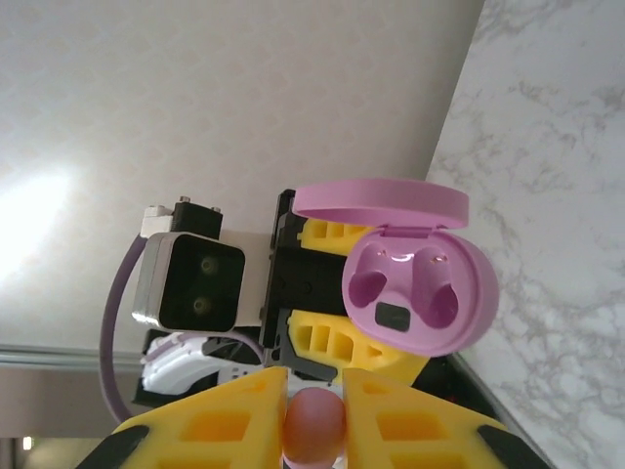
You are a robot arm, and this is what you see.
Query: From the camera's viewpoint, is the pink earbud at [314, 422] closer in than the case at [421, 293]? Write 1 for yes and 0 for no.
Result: 1
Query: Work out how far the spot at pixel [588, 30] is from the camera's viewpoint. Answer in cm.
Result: 44 cm.
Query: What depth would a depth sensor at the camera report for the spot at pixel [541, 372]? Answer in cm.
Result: 43 cm.
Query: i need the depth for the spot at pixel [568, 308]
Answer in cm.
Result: 41 cm.
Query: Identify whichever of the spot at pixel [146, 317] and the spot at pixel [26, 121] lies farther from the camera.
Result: The spot at pixel [26, 121].
